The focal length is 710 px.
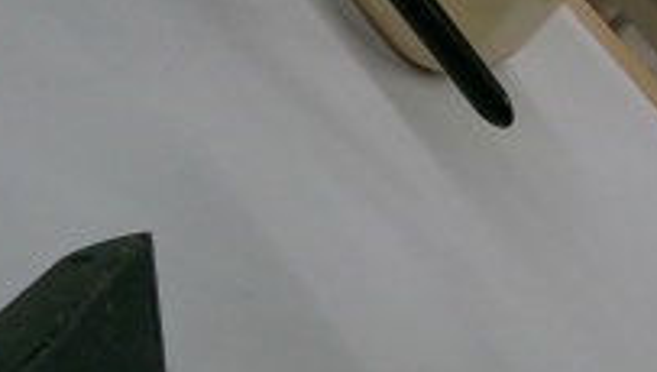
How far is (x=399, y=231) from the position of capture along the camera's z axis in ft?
0.73

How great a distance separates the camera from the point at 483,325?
0.705 feet

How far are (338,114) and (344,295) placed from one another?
0.238 ft

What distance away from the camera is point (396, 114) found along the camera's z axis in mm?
259

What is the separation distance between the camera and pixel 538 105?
32.0 centimetres

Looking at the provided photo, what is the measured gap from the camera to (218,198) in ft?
0.64

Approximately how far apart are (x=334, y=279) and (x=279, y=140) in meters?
0.05

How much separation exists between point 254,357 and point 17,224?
0.201ft

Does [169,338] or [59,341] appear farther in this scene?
[169,338]

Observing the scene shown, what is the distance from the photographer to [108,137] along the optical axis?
0.618 feet

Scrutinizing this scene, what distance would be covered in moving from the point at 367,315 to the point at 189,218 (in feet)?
0.18

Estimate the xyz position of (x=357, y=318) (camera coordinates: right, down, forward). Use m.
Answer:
(0.008, 0.037, 0.192)

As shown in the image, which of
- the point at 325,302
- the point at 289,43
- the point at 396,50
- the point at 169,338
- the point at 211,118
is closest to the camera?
the point at 169,338

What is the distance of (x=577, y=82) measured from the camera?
0.36 m

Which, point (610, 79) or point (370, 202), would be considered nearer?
point (370, 202)

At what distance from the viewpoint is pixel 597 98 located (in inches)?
14.04

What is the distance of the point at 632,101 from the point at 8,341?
1.218 ft

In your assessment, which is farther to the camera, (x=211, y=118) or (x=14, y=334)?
(x=211, y=118)

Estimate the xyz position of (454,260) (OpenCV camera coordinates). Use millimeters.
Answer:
(41, 24, 226)

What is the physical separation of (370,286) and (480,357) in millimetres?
40

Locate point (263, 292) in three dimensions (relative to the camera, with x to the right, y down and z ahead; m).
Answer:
(-0.016, 0.028, 0.183)

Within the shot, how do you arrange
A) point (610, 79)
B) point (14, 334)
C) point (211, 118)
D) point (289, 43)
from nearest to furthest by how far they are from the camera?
point (14, 334), point (211, 118), point (289, 43), point (610, 79)

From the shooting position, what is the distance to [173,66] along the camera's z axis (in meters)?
0.22
